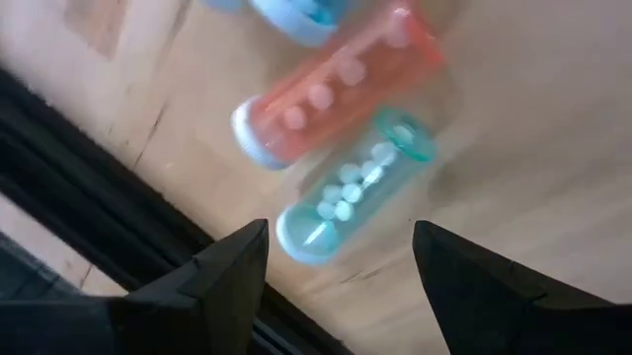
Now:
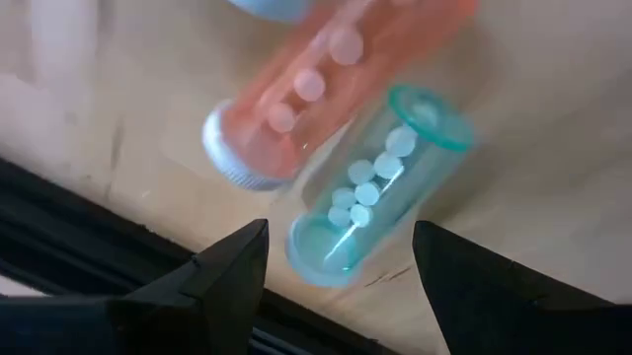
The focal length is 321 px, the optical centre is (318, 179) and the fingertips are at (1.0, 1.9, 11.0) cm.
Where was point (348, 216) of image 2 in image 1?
[333, 210]
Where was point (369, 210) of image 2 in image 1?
[351, 207]
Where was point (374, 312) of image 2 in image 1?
[344, 311]
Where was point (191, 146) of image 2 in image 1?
[217, 128]
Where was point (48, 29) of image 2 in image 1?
[135, 25]
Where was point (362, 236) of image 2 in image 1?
[343, 228]
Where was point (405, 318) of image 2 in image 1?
[371, 321]
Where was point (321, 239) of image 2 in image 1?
[308, 227]
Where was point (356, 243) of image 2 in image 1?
[337, 235]
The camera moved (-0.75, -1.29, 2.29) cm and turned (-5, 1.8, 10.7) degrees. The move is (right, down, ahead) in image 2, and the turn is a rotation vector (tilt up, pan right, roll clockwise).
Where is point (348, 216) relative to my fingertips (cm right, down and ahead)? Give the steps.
In image 1: (333, 210)
Lens distortion: small
With the camera's turn undone = (333, 210) rotated by (5, -1.8, -10.7) degrees = (326, 180)
Shift in y = 180 - 216 = -36 px
Pixels from centre = 180 - 179 = 1 px
Depth = (focal length × move down - pixels from centre × move ahead) / shift = (321 × (-1.29) - 1 × 2.29) / (-36) = (-414.09 - 2.29) / (-36) = -416.38 / (-36) = 11.6 cm
Right of the camera = (x - centre x) × depth / focal length = (348 - 318) × 11.6 / 321 = 1.1 cm
Down from the camera = (y - centre y) × depth / focal length = (216 - 179) × 11.6 / 321 = 1.3 cm
From the fingertips = (right, down, depth) - fingertips = (1.1, 1.3, 11.6) - (1.0, 1.9, 11.0) = (0.1, -0.6, 0.6) cm
Would closing now pinch that exact spot? maybe
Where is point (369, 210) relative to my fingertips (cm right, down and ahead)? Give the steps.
In image 1: (351, 207)
Lens distortion: small
With the camera's turn undone = (351, 207) rotated by (5, -1.8, -10.7) degrees = (343, 173)
Shift in y = 173 - 210 = -37 px
Pixels from centre = 173 - 179 = -6 px
Depth = (focal length × move down - pixels from centre × move ahead) / shift = (321 × (-1.29) - (-6) × 2.29) / (-37) = (-414.09 - (-13.74)) / (-37) = -400.35 / (-37) = 10.8 cm
Right of the camera = (x - centre x) × depth / focal length = (369 - 318) × 10.8 / 321 = 1.7 cm
Down from the camera = (y - centre y) × depth / focal length = (210 - 179) × 10.8 / 321 = 1.0 cm
From the fingertips = (right, down, depth) - fingertips = (1.7, 1.0, 10.8) - (1.0, 1.9, 11.0) = (0.7, -0.9, -0.2) cm
Would closing now pinch that exact spot? yes
